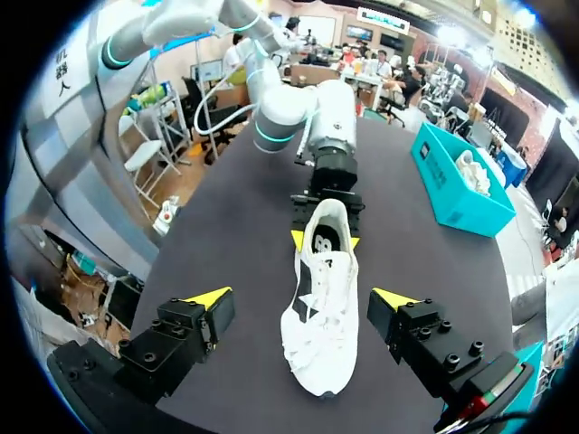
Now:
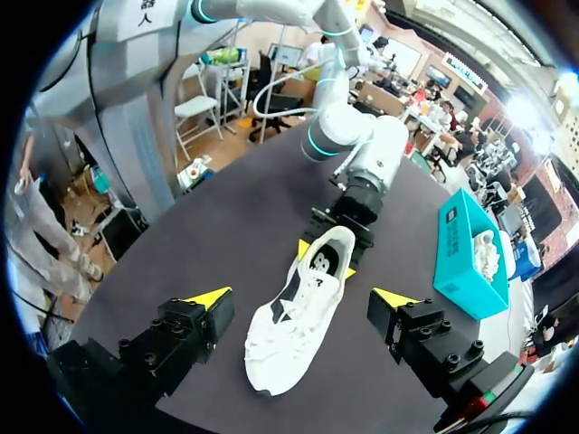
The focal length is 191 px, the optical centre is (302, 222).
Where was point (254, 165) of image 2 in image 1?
[218, 181]
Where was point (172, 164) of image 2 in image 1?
[143, 217]
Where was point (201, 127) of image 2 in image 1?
[157, 172]
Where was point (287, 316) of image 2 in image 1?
[313, 311]
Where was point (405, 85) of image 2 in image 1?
[331, 53]
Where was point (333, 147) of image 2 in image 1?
[286, 131]
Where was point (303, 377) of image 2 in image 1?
[356, 364]
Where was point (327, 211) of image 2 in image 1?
[305, 192]
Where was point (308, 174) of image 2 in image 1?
[272, 168]
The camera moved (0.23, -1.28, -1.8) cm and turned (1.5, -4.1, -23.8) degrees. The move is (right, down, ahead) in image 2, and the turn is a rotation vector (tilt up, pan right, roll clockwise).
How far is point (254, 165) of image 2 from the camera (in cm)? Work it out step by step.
Match in image 1: (218, 181)
Lens distortion: too large to triangulate
Depth ≈ 48.4 cm
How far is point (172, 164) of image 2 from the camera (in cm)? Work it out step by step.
Match in image 1: (143, 217)
Lens distortion: too large to triangulate
Depth ≈ 60.5 cm
